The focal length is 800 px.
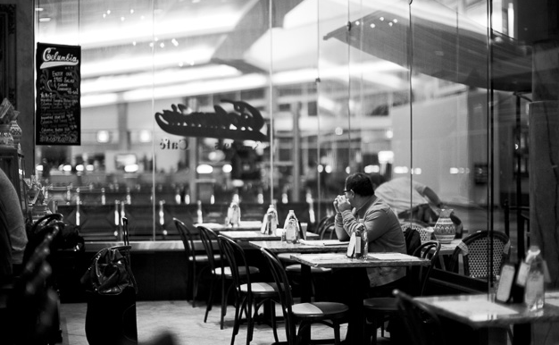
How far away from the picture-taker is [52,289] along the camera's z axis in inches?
251

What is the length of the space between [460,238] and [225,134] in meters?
4.03

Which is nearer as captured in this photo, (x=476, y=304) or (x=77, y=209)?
(x=476, y=304)

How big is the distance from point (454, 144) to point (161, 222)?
13.8 feet

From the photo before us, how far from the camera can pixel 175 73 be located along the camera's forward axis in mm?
10091

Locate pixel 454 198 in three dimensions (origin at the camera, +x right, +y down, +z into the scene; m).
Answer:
(1.66, 0.25, 7.55)

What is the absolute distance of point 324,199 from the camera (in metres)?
10.9

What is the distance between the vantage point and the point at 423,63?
7.66m

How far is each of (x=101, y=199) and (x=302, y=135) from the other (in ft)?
9.72

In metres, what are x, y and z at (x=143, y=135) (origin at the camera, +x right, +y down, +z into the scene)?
(-1.72, -0.47, 10.03)

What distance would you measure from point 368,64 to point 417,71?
206cm

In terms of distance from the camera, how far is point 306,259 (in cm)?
550

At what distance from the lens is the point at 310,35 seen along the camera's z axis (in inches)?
422

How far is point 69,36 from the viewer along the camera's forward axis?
960 cm

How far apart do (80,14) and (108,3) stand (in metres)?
0.38

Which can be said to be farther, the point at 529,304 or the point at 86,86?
the point at 86,86

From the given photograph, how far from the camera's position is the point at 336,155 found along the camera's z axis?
10938mm

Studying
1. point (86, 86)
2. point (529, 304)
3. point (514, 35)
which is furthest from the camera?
point (86, 86)

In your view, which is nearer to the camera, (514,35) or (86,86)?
(514,35)

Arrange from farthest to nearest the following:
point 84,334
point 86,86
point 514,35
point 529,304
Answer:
point 86,86
point 84,334
point 514,35
point 529,304

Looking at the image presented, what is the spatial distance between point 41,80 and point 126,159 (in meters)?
1.52

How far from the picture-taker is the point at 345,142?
35.2ft

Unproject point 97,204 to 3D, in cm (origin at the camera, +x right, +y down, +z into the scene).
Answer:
(-225, 39, 986)
